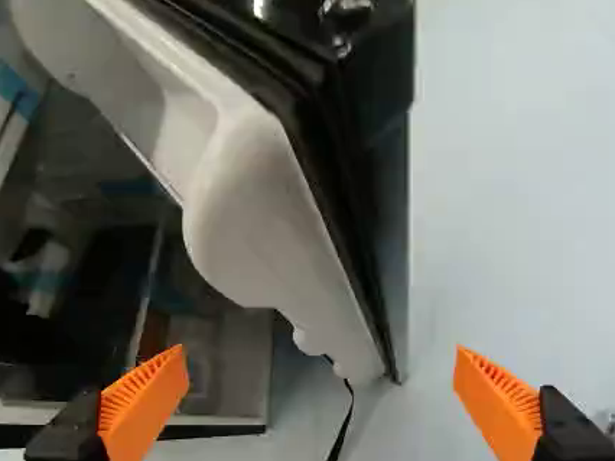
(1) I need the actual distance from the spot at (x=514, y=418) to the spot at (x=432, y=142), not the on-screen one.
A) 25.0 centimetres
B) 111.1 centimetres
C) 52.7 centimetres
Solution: B
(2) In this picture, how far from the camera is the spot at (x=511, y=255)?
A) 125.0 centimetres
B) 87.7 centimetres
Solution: B
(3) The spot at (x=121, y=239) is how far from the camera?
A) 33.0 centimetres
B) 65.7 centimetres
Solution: B
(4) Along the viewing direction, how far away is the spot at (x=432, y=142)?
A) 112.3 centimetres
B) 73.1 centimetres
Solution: A
